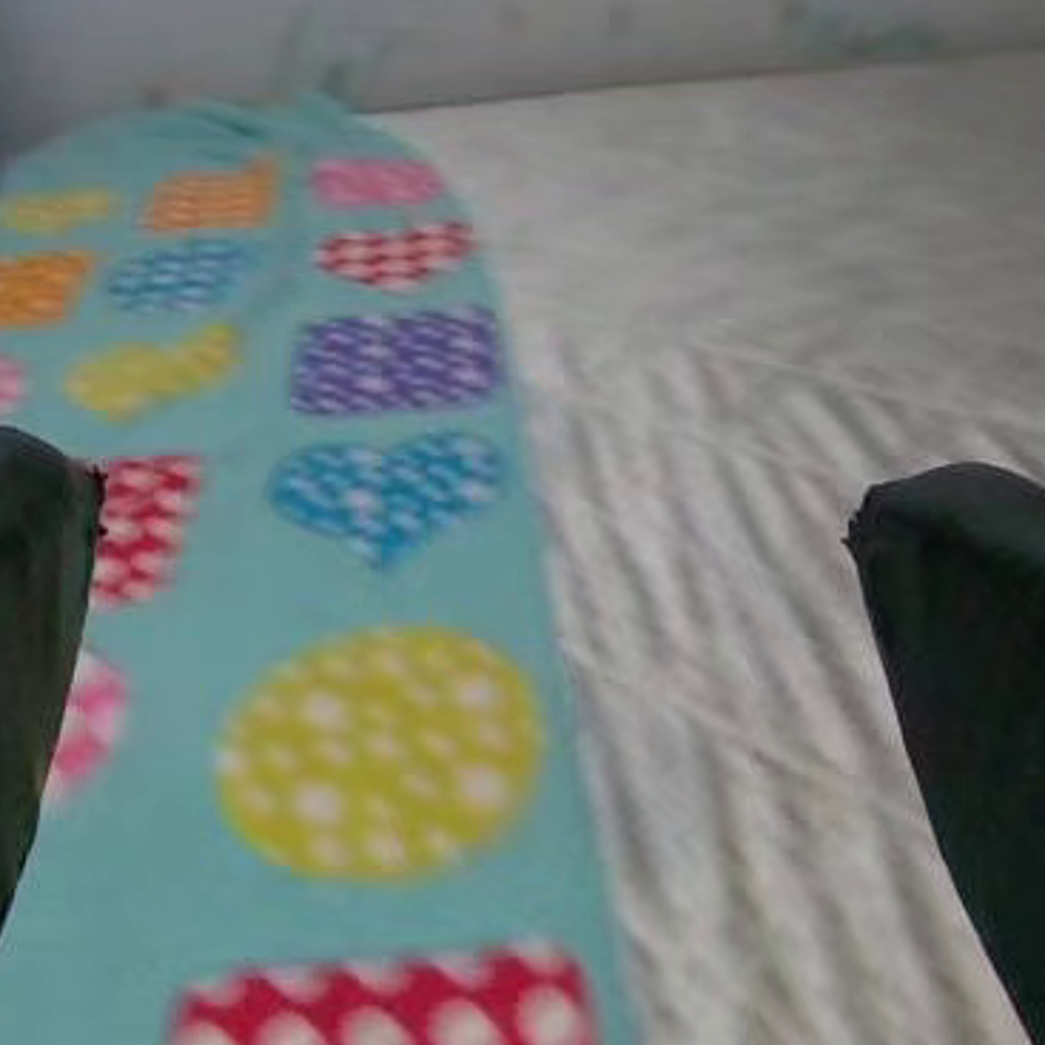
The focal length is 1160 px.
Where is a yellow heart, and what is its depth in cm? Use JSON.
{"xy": [138, 377], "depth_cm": 76.6}
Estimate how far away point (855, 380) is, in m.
0.669
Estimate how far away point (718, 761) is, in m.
0.440
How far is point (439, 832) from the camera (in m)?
0.423
